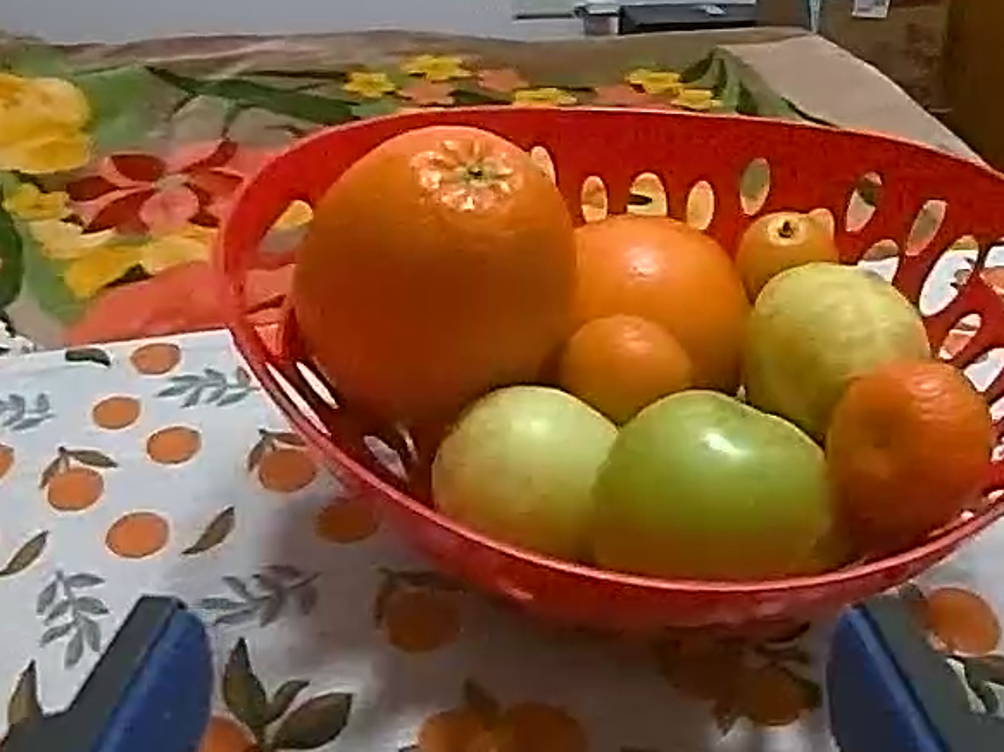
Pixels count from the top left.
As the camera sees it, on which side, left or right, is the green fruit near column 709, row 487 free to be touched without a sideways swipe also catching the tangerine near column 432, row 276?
Right.

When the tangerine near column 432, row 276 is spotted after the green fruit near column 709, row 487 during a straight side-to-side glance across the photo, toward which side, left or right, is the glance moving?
Left.

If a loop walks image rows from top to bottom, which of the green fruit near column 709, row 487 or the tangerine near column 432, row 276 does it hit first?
The tangerine.

